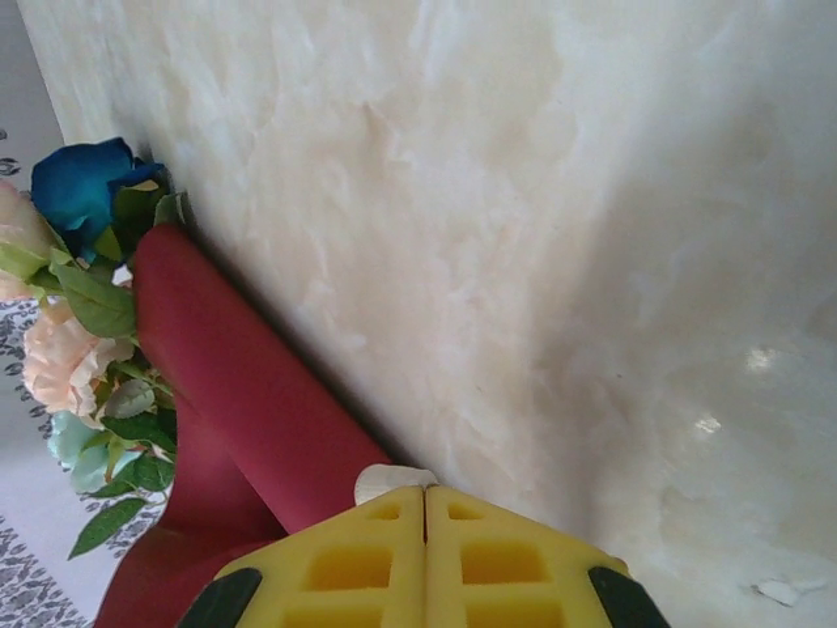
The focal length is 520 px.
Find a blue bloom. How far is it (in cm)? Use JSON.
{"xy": [76, 182], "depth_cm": 24.2}
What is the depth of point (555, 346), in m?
0.133
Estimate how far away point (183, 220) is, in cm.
27.8
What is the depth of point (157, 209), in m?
0.257
